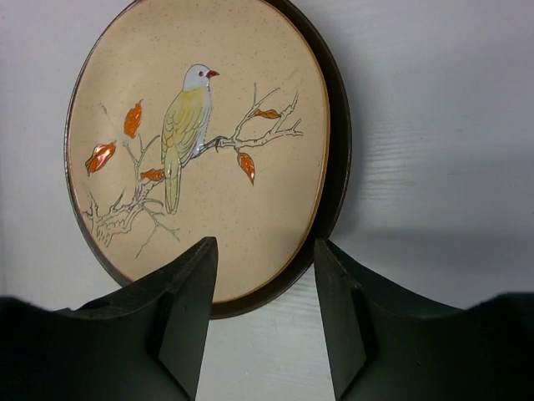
Find: distance between gripper tips and the brown-rimmed plate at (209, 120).
Options: 11 centimeters | 16 centimeters
11 centimeters

